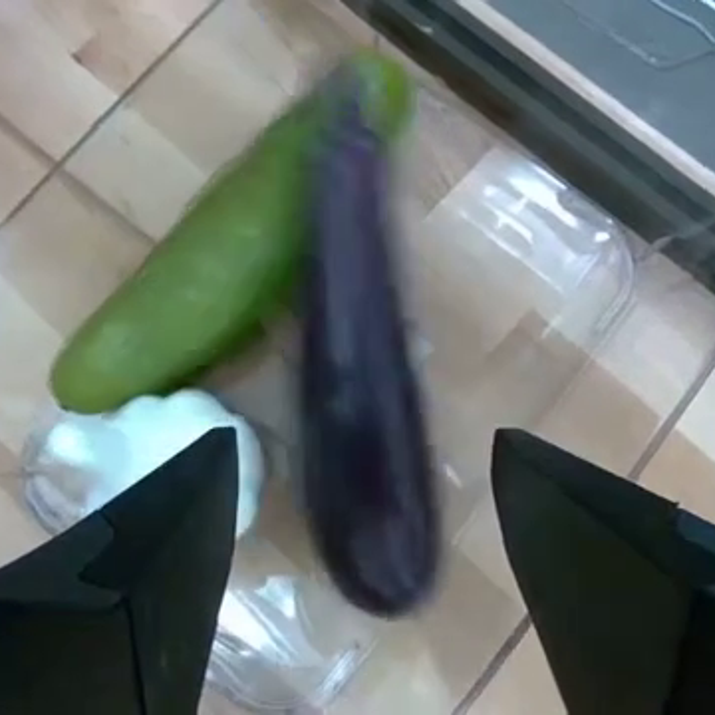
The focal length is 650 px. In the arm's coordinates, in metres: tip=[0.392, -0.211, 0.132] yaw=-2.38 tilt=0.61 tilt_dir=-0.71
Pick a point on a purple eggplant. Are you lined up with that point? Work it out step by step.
Purple eggplant: pixel (370, 483)
Spot straight below the gripper: (376, 489)
Offset right in the image ~ -0.002 m
Offset up in the image ~ 0.002 m
Image right, in the arm's axes = (cos(yaw), sin(yaw)) = (cos(-2.38), sin(-2.38)) = (-0.724, -0.690)
Image up, in the arm's axes = (-sin(yaw), cos(yaw)) = (0.690, -0.724)
Move = offset right * image right + offset up * image up = -0.002 * (-0.724, -0.690) + 0.002 * (0.690, -0.724) = (0.003, 0.000) m
Goal = tip + move = (0.392, -0.211) + (0.003, 0.000) = (0.395, -0.211) m
Length of the move = sqrt(0.003**2 + 0.000**2) = 0.003 m
Lined up (within 0.02 m)? 0.003 < 0.02, so yes
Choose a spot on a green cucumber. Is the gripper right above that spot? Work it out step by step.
Green cucumber: pixel (215, 277)
Spot straight below the gripper: (376, 489)
Offset right in the image ~ -0.051 m
Offset up in the image ~ 0.068 m
Image right, in the arm's axes = (cos(yaw), sin(yaw)) = (cos(-2.38), sin(-2.38)) = (-0.724, -0.690)
Image up, in the arm's axes = (-sin(yaw), cos(yaw)) = (0.690, -0.724)
Move = offset right * image right + offset up * image up = -0.051 * (-0.724, -0.690) + 0.068 * (0.690, -0.724) = (0.084, -0.014) m
Goal = tip + move = (0.392, -0.211) + (0.084, -0.014) = (0.476, -0.225) m
Length of the move = sqrt(0.084**2 + (-0.014)**2) = 0.085 m
Lined up (within 0.02 m)? 0.085 >= 0.02, so no
